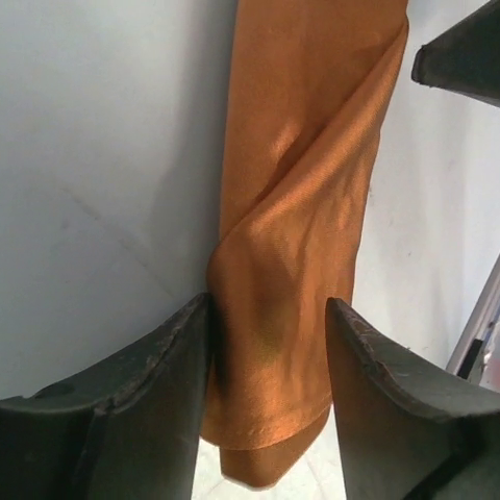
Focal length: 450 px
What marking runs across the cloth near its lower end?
A curved hem or stitched edge
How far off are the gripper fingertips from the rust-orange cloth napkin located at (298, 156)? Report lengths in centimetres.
5.0 centimeters
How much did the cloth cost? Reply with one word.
Unknown
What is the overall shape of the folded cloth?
A long, narrow strip
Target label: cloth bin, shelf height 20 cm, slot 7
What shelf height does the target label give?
20 cm
